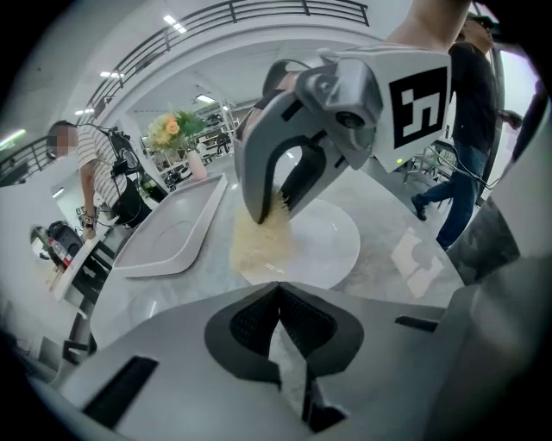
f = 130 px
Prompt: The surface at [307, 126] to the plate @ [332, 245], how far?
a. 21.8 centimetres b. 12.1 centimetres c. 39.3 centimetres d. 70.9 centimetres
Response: b

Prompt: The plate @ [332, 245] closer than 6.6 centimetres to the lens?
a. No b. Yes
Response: a

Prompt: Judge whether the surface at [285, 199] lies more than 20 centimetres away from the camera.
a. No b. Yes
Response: a

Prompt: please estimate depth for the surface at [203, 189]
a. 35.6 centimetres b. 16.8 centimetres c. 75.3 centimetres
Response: a

